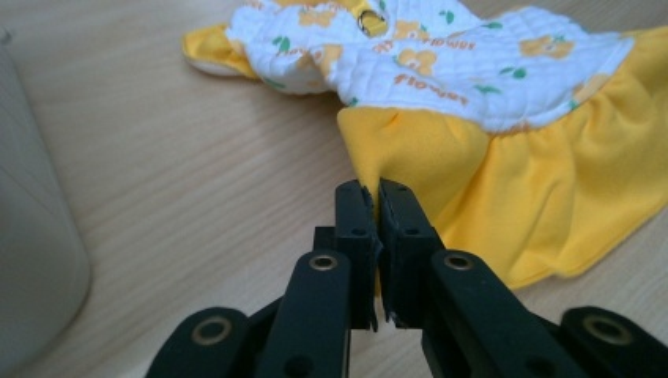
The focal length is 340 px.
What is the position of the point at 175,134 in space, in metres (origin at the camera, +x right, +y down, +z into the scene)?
(-0.097, -0.033, 0.208)

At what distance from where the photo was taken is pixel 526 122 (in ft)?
0.548

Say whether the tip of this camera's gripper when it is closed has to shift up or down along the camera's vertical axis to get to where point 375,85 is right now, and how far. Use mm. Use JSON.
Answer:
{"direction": "up", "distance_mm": 59}

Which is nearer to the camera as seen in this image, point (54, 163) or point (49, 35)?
point (54, 163)

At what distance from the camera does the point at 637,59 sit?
18.3 centimetres

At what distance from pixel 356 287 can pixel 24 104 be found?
24.2 cm

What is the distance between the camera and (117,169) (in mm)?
192

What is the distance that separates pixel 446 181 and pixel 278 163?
0.317ft

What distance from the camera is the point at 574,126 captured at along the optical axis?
169 mm

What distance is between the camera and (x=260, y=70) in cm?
21.8

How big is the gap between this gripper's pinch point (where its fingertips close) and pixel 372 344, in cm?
6.4

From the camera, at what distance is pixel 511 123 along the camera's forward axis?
165 millimetres

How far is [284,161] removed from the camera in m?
0.197

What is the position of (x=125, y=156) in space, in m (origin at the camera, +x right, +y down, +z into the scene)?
(-0.121, -0.019, 0.197)

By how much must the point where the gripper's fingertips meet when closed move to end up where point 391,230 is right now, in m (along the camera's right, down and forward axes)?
(0.005, 0.003, -0.029)

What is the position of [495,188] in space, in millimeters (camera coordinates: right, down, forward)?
(70, 0, 147)

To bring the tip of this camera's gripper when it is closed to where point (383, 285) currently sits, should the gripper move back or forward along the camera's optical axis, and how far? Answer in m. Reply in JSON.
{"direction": "back", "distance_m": 0.025}

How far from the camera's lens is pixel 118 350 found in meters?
0.139

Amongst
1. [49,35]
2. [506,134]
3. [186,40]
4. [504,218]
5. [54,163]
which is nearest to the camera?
[504,218]

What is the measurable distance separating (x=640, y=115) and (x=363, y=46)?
153mm

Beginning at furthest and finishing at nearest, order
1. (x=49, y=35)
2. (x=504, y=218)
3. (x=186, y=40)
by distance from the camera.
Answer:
(x=49, y=35), (x=186, y=40), (x=504, y=218)

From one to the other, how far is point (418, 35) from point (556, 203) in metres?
0.154

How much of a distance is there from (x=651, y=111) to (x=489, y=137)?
3.85 inches

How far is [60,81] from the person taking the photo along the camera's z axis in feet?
0.771

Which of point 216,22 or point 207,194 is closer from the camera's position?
point 207,194

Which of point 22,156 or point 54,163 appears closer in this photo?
point 22,156

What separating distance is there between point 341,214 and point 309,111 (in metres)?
0.145
